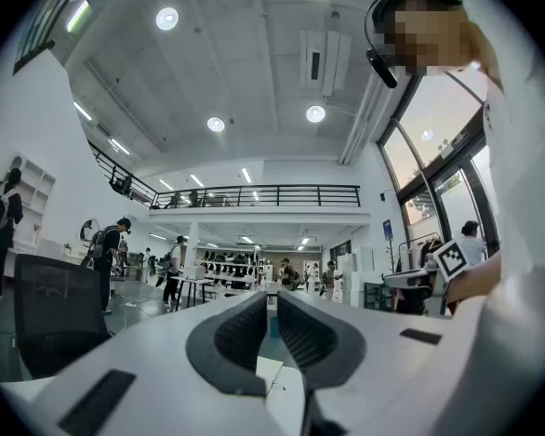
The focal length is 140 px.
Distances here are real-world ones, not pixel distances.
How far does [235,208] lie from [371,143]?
463.3 centimetres

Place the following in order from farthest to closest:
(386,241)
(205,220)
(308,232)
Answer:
(308,232) > (205,220) > (386,241)

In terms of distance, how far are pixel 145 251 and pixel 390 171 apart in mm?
9349

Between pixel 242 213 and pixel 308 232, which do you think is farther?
pixel 308 232

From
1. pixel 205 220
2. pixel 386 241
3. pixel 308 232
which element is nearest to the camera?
pixel 386 241

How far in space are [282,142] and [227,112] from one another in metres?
2.256

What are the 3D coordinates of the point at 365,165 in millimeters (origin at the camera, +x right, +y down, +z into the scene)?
(3039, -1738, 3926)

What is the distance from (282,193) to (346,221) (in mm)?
2145

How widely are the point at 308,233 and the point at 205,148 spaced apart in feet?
18.252

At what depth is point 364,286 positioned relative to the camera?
10.861ft

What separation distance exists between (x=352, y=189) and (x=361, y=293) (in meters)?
3.342

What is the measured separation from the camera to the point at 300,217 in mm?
3832

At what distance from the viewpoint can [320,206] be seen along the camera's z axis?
149.30 inches

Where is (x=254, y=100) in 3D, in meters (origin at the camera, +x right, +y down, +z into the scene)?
(-0.567, -3.773, 3.715)

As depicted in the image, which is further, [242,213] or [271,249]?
[271,249]

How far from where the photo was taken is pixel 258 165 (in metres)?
6.302

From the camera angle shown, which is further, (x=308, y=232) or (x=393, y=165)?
(x=308, y=232)

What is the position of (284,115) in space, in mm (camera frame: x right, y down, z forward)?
(409, -3539, 4210)

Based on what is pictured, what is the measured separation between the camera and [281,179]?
4.720m

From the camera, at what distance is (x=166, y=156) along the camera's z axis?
529.6cm

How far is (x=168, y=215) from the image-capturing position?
4270 mm

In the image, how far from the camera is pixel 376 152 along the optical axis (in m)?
3.393

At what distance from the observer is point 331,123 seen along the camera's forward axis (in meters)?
4.270
